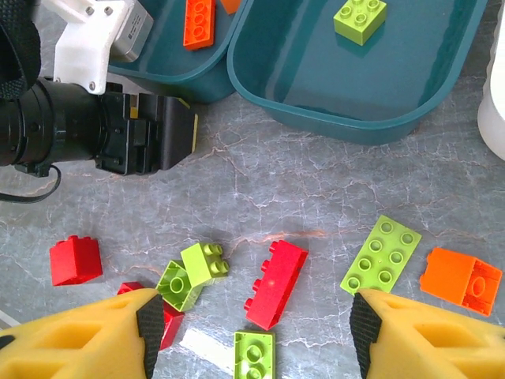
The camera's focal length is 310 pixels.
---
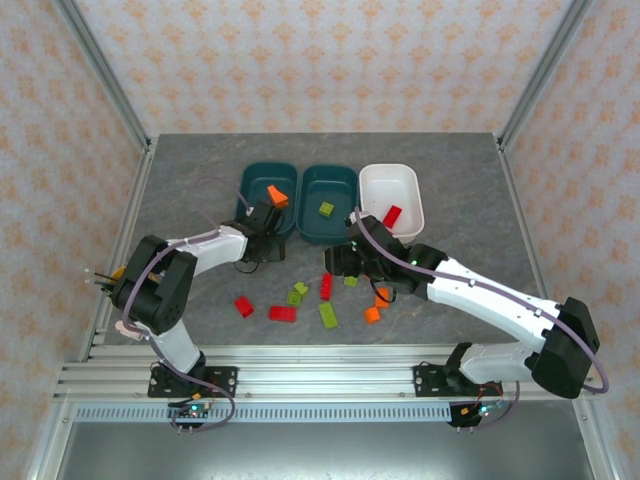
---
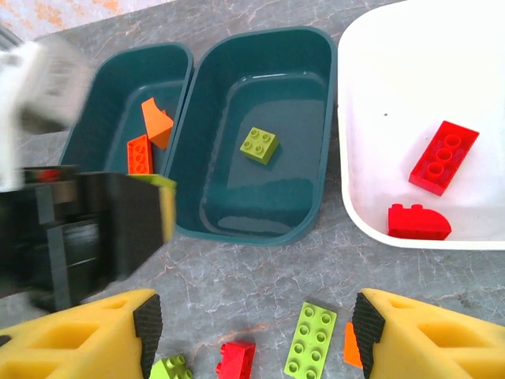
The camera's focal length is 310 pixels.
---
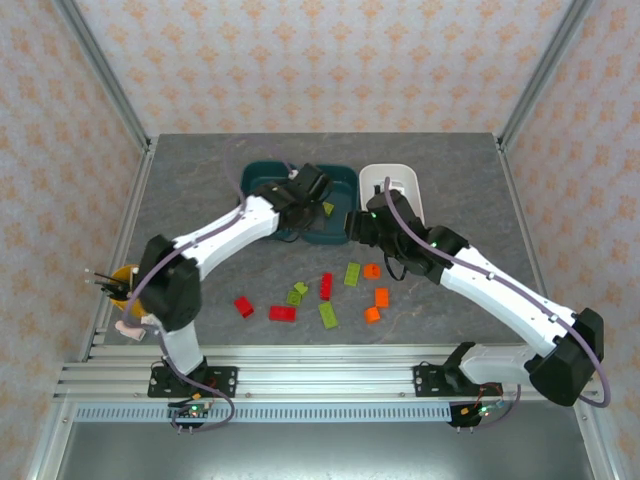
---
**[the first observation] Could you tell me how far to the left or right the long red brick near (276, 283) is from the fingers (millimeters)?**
right: 15

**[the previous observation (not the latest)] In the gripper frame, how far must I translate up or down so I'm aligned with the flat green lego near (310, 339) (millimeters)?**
down: 170

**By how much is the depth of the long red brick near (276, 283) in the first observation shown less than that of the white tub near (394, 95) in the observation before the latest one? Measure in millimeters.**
114

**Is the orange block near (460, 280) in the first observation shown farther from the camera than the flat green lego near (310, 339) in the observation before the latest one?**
no

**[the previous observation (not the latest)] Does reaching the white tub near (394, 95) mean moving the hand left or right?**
right

